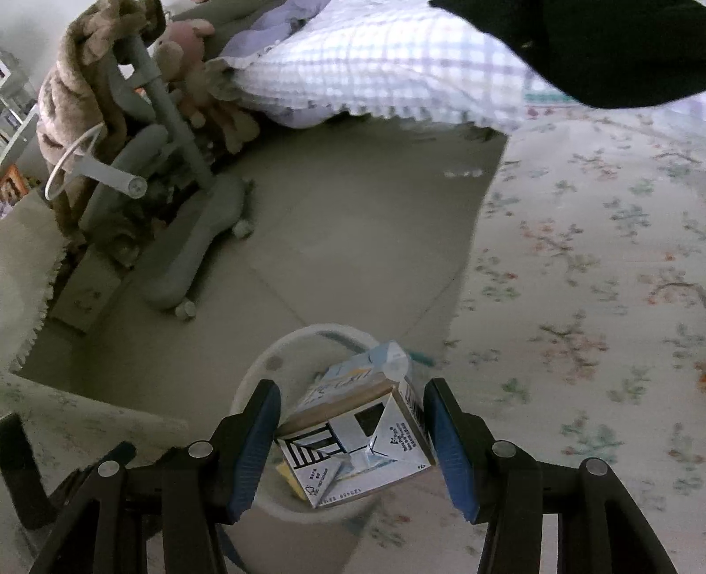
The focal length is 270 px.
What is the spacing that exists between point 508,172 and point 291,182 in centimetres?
95.3

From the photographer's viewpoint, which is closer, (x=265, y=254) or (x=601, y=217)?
(x=601, y=217)

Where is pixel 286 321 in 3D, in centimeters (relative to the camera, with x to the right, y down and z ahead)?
(-16.4, 6.4, 74.3)

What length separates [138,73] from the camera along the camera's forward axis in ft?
1.914

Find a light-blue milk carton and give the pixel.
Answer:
[357, 436]

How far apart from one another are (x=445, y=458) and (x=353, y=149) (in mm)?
1096

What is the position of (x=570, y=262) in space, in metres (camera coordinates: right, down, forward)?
(0.171, -0.026, 0.201)

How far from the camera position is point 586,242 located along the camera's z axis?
199 millimetres

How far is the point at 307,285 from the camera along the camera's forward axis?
0.775 metres

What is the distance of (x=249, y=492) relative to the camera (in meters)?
0.072

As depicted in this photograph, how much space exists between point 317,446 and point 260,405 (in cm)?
2.4

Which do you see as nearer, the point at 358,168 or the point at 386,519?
the point at 386,519

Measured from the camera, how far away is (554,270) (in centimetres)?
20.5

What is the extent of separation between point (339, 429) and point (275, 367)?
0.233m

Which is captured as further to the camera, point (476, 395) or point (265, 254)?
point (265, 254)

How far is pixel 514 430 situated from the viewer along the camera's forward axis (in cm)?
16.7

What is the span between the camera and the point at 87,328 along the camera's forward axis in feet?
3.289

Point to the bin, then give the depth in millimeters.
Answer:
(269, 366), 310 millimeters

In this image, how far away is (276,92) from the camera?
0.748m
